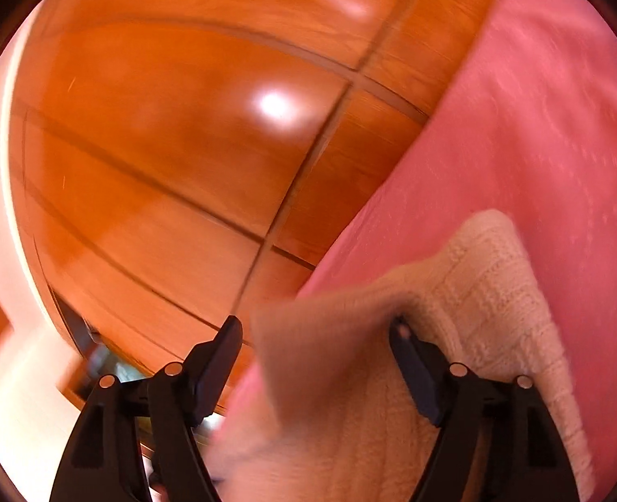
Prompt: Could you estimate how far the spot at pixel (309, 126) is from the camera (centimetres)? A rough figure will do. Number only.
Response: 41

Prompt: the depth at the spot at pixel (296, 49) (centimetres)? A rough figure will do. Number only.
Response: 33

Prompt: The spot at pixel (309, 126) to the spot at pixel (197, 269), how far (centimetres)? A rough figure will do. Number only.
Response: 47

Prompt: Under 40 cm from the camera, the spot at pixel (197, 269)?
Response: No

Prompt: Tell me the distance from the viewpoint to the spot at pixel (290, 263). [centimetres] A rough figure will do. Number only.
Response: 59

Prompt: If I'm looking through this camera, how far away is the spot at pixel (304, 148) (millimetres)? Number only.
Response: 438

